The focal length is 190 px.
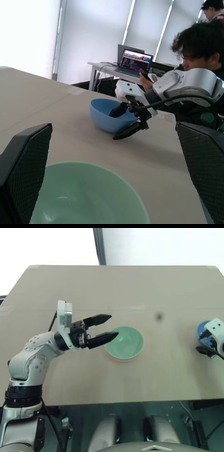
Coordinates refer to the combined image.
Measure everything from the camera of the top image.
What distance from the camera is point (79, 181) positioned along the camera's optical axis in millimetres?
257

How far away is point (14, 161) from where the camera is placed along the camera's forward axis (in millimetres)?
60

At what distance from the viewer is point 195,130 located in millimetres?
88

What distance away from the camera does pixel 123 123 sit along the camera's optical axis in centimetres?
42.5

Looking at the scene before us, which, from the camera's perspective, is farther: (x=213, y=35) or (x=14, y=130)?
(x=213, y=35)

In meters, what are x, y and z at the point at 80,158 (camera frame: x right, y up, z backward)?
(-0.056, -0.083, -0.323)

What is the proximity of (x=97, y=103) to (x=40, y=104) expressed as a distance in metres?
0.164

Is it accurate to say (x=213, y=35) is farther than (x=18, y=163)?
Yes

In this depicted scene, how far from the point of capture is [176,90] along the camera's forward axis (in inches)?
14.41

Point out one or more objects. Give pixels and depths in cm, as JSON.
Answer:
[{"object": "blue bowl", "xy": [104, 122], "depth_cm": 42.8}]

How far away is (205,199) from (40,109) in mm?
465

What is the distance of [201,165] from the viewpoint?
82 millimetres

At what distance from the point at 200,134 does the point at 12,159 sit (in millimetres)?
77

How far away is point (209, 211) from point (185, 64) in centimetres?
98.3

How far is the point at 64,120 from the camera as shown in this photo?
1.480 ft

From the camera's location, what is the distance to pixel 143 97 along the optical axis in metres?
0.407

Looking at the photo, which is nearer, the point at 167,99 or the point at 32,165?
the point at 32,165

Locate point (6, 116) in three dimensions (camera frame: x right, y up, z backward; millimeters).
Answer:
(-246, -11, -408)
